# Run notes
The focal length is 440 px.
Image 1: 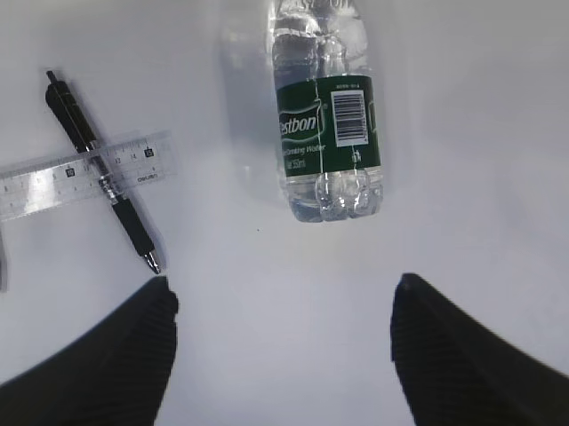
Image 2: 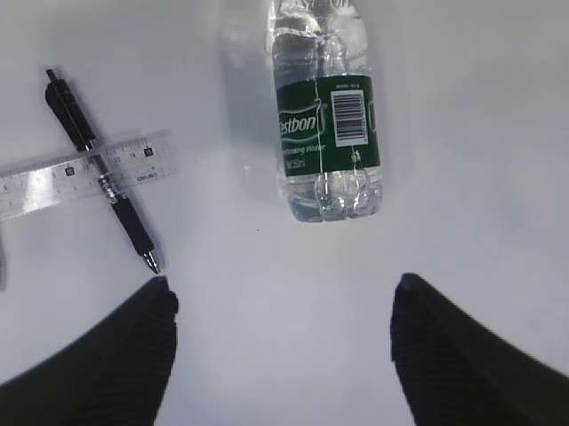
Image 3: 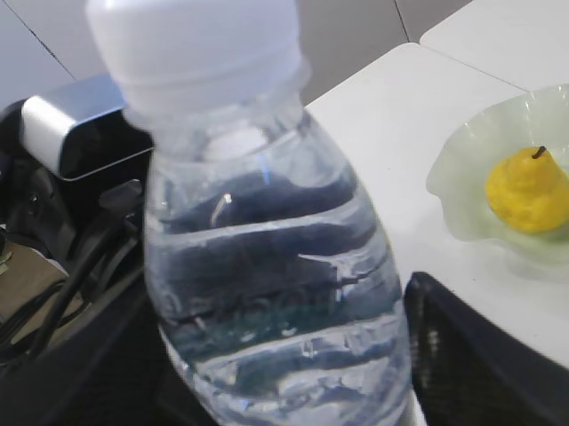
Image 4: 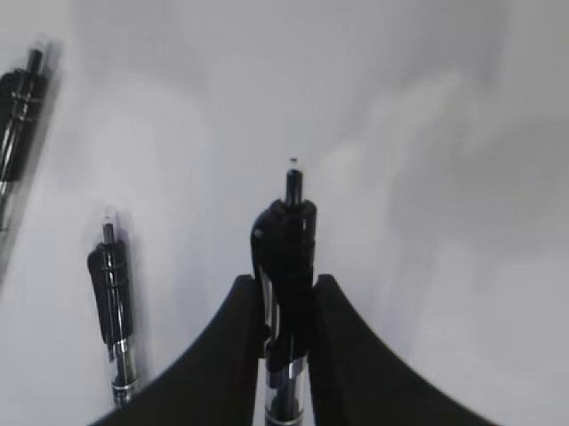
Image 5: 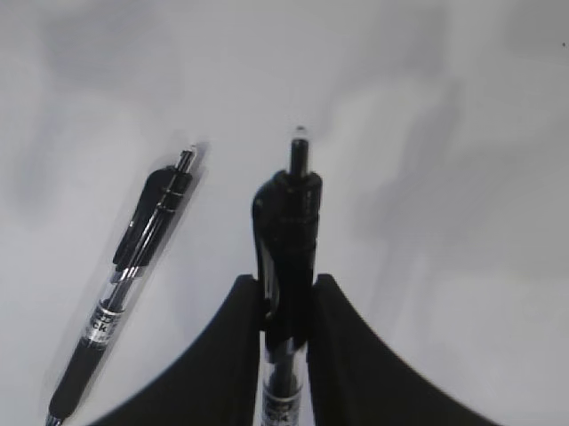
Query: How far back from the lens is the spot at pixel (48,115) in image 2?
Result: approximately 28.4 centimeters
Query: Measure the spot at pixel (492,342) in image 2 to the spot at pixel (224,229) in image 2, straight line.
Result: approximately 23.3 centimeters
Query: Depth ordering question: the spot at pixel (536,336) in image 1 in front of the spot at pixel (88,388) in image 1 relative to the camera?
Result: nope
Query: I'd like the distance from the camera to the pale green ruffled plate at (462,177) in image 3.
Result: approximately 45.4 centimeters
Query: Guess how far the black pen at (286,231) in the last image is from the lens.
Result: approximately 10.0 centimeters
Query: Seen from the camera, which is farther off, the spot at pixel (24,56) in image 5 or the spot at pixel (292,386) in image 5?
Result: the spot at pixel (24,56) in image 5
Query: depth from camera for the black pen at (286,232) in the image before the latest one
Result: approximately 10.2 centimeters
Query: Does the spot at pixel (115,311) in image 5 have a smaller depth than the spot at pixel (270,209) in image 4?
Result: nope
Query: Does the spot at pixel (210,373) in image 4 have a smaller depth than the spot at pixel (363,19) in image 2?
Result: yep
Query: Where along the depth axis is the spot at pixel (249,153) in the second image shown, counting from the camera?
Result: approximately 30.0 centimeters
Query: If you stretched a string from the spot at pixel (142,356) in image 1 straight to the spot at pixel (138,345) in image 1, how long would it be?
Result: approximately 0.4 centimeters
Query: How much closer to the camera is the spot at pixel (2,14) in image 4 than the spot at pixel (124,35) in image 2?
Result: 12.5 centimeters
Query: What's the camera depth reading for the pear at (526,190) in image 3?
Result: approximately 37.2 centimeters
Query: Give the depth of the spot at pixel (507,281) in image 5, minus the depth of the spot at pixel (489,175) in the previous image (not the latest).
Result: 2.8 centimeters
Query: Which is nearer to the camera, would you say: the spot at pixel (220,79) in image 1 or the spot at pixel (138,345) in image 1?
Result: the spot at pixel (138,345) in image 1
